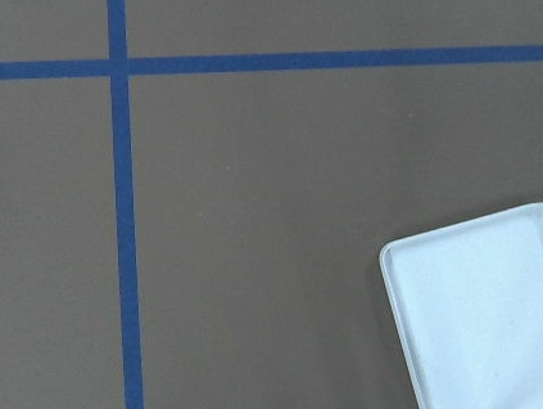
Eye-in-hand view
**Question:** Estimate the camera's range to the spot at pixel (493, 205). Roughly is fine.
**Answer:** 36cm

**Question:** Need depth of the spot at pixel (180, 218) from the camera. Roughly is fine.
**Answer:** 34cm

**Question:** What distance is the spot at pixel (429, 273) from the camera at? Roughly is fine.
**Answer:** 35cm

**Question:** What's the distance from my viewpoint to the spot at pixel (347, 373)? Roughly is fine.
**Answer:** 35cm

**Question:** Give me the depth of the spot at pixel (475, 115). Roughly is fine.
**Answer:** 36cm

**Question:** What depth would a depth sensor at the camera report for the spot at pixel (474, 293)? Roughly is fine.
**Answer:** 35cm

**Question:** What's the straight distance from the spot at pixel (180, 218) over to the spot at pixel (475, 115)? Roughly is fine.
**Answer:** 18cm

